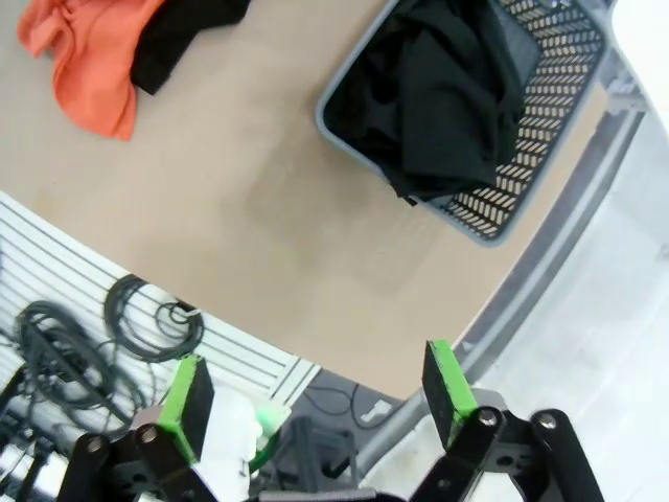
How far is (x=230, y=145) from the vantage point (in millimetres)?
402

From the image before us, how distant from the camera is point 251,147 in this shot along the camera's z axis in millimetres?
407

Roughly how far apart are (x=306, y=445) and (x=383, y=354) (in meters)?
1.207

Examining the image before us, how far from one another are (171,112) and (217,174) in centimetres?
9.0

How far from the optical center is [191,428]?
0.107 metres

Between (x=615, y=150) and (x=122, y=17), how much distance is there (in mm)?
1993

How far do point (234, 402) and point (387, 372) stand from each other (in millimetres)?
304

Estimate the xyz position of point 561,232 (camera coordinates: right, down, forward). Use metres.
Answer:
(1.066, -0.121, 1.573)

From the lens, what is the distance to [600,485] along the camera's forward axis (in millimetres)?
890

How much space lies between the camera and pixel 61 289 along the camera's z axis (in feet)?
1.827

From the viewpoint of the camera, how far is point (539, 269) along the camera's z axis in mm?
1594

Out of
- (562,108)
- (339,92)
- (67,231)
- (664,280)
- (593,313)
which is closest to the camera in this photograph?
(339,92)

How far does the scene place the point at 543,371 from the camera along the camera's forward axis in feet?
4.451

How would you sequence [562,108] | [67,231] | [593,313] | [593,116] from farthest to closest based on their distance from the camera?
[593,313] > [593,116] > [67,231] > [562,108]

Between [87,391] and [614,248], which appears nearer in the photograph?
[87,391]

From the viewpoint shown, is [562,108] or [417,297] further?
[417,297]

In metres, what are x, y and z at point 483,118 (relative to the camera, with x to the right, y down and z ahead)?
(0.112, -0.105, 0.259)

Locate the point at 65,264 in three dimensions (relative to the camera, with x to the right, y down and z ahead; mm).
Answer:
(-468, 10, 544)

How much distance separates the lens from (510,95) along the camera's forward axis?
24.8 cm

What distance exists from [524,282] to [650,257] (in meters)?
0.625

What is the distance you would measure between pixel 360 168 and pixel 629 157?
5.589 ft

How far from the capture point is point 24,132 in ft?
1.127

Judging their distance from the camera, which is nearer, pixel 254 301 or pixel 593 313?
pixel 254 301
